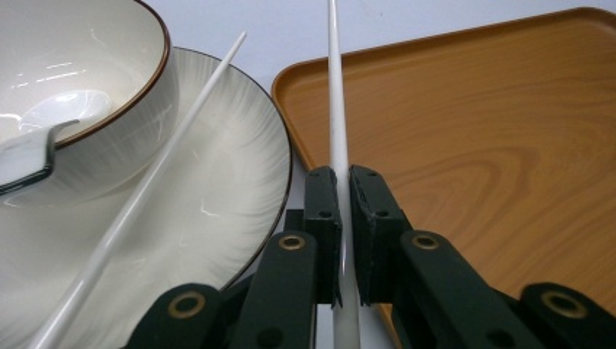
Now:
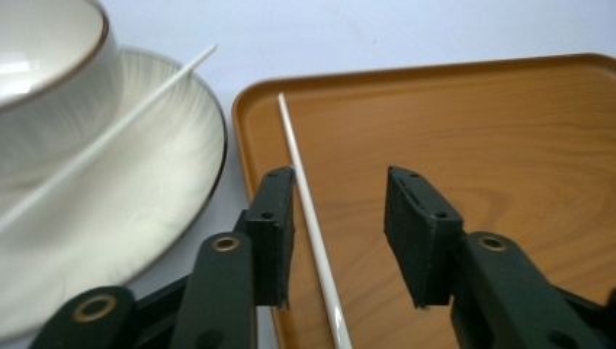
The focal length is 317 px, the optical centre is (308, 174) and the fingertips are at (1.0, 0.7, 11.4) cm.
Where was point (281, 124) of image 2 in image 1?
[319, 105]
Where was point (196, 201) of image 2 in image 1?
[269, 189]
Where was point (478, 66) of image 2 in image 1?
[486, 30]
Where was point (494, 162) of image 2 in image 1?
[516, 121]
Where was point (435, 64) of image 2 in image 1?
[447, 32]
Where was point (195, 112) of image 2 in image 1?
[241, 102]
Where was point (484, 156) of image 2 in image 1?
[507, 116]
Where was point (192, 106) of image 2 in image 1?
[236, 96]
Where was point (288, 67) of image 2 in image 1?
[310, 47]
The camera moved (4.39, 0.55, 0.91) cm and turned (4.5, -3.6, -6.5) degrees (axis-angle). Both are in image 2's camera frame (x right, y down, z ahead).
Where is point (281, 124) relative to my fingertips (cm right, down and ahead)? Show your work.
Same point in image 1: (319, 105)
Lens distortion: small
Corrected for the turn = (319, 105) rotated by (-4.5, 3.6, 6.5) degrees = (345, 133)
Disparity in x = 345 - 281 = 64 px
Pixels from centre = 345 - 308 = 37 px
Depth = (focal length * move right - pixels from centre * move ahead) / disparity = (317 * 4.39 - 37 * 0.91) / 64 = (1391.63 - 33.67) / 64 = 1357.96 / 64 = 21.2 cm
Right of the camera = (x - centre x) * depth / focal length = (281 - 308) * 21.2 / 317 = -1.8 cm
Down from the camera = (y - centre y) * depth / focal length = (124 - 174) * 21.2 / 317 = -3.3 cm
From the fingertips = (right, down, depth) - fingertips = (-1.8, -3.3, 21.2) - (1.0, 0.7, 11.4) = (-2.8, -4.0, 9.8) cm
Between the fingers? no
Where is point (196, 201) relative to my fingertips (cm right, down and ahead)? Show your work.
Same point in image 1: (269, 189)
Lens distortion: small
Corrected for the turn = (269, 189) rotated by (-4.5, 3.6, 6.5) degrees = (286, 210)
Disparity in x = 286 - 196 = 90 px
Pixels from centre = 286 - 308 = -22 px
Depth = (focal length * move right - pixels from centre * move ahead) / disparity = (317 * 4.39 - (-22) * 0.91) / 90 = (1391.63 - (-20.02)) / 90 = 1411.65 / 90 = 15.7 cm
Right of the camera = (x - centre x) * depth / focal length = (196 - 308) * 15.7 / 317 = -5.5 cm
Down from the camera = (y - centre y) * depth / focal length = (201 - 174) * 15.7 / 317 = 1.3 cm
From the fingertips = (right, down, depth) - fingertips = (-5.5, 1.3, 15.7) - (1.0, 0.7, 11.4) = (-6.5, 0.6, 4.3) cm
Between the fingers? no
